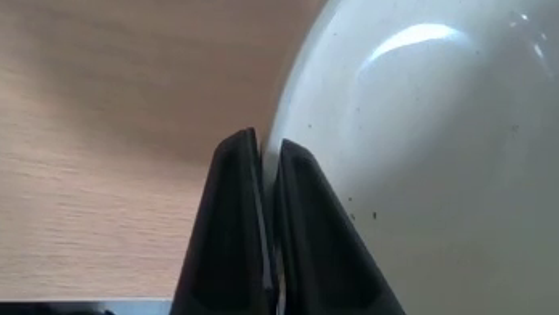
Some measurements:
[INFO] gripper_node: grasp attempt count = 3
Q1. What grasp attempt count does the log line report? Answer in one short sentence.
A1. The log line reports a grasp attempt count of 3.

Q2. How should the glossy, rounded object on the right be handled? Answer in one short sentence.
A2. Grip it gently but firmly by the edge and keep it level, as it may be slippery or breakable.

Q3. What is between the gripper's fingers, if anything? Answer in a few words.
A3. The rim of a white dish.

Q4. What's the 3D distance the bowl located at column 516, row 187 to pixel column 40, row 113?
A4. 14.9 cm.

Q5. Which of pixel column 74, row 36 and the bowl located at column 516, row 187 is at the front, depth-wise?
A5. Pixel column 74, row 36.

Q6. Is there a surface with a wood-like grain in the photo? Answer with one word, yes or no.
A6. Yes

